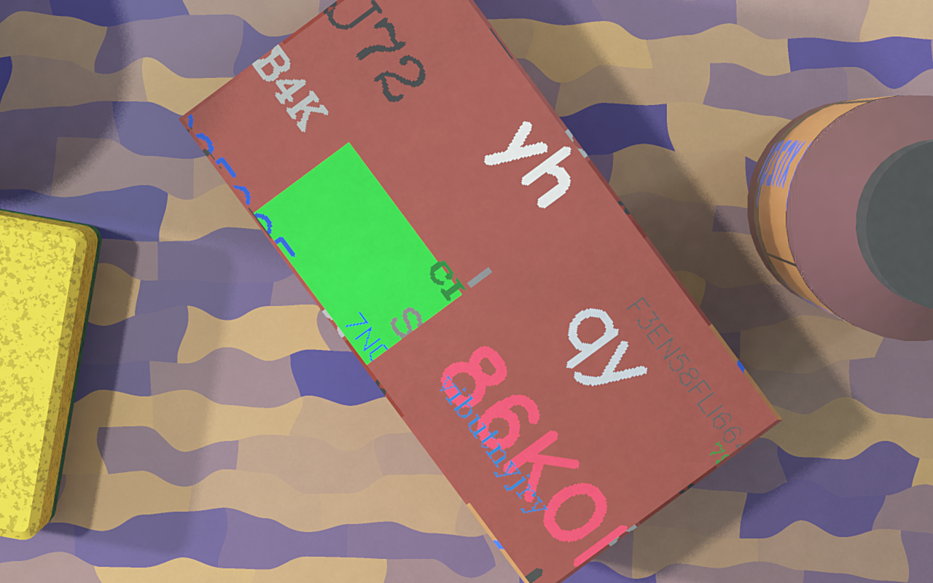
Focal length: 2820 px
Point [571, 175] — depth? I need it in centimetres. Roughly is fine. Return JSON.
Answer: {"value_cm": 54}
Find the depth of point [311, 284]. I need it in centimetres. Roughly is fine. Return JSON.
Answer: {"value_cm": 54}
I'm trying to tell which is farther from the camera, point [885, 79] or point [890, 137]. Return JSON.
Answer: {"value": "point [885, 79]"}
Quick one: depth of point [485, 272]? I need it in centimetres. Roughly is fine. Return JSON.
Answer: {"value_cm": 54}
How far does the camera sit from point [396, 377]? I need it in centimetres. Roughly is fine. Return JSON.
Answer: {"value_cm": 54}
